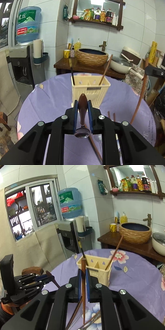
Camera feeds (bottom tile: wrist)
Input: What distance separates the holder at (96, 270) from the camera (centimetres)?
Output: 28.3 centimetres.
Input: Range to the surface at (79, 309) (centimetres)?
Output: 26.7 centimetres.
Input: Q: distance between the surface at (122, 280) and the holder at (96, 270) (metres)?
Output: 0.201 metres.
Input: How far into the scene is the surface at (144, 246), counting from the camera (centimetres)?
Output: 57.0 centimetres.
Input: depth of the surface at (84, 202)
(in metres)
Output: 0.868 metres.
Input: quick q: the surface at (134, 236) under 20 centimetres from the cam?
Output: No.
